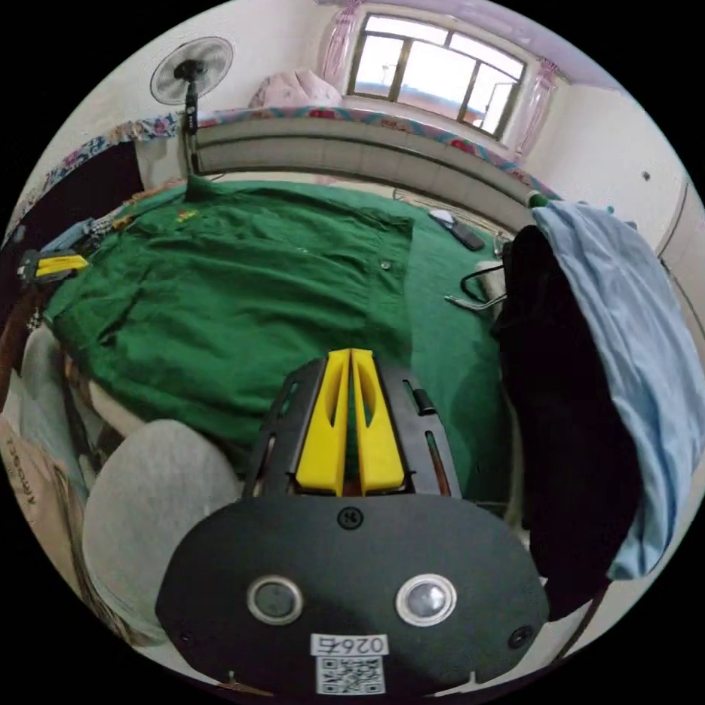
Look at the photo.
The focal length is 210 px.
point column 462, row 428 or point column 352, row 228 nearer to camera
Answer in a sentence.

Comparing point column 462, row 428 and point column 352, row 228, the smaller distance from the camera belongs to point column 462, row 428.

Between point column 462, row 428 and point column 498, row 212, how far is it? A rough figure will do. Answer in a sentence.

From point column 498, row 212 to point column 462, row 428 it is 64 inches.

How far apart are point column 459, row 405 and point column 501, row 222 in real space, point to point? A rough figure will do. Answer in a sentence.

The actual distance between point column 459, row 405 and point column 501, row 222 is close to 64 inches.

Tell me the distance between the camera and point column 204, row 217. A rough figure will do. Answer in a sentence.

From the look of it, point column 204, row 217 is 17 inches from the camera.

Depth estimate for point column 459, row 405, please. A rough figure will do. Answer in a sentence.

The distance from the camera to point column 459, row 405 is 10 inches.

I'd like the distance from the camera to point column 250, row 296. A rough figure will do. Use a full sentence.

The distance between the camera and point column 250, row 296 comes out to 12 inches.

